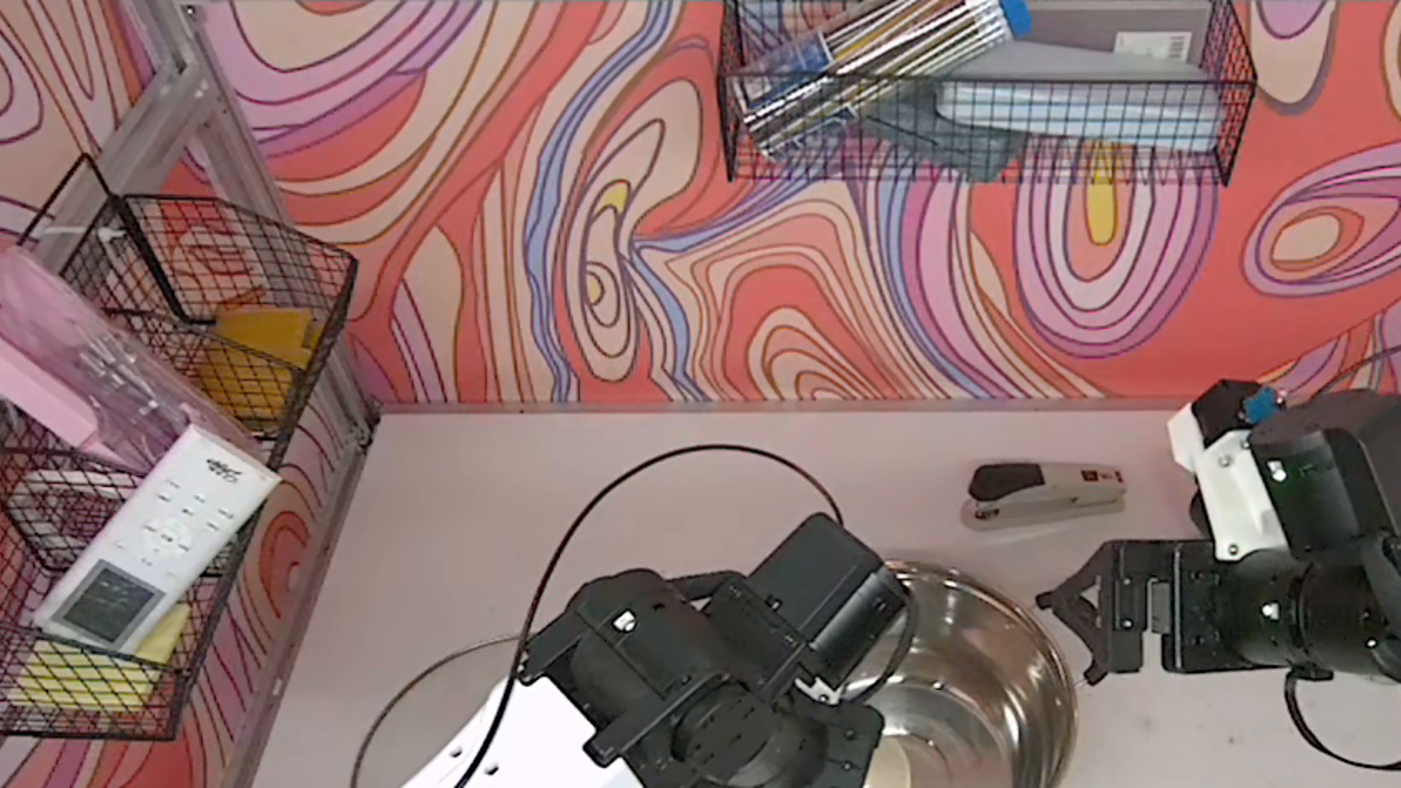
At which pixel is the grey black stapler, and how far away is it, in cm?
(999, 494), 110.3 cm
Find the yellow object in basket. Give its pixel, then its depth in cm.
(251, 361), 79.0 cm
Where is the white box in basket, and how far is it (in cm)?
(1117, 67), 90.0 cm
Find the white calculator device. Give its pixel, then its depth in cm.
(123, 586), 70.4 cm
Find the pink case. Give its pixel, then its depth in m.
(107, 378), 0.734 m
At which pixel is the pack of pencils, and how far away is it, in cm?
(974, 4), 79.1 cm
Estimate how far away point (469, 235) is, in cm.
110.7
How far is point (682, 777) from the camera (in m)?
0.470
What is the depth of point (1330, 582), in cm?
54.3
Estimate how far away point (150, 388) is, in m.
0.750
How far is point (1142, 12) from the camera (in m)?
0.899
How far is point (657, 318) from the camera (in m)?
1.183
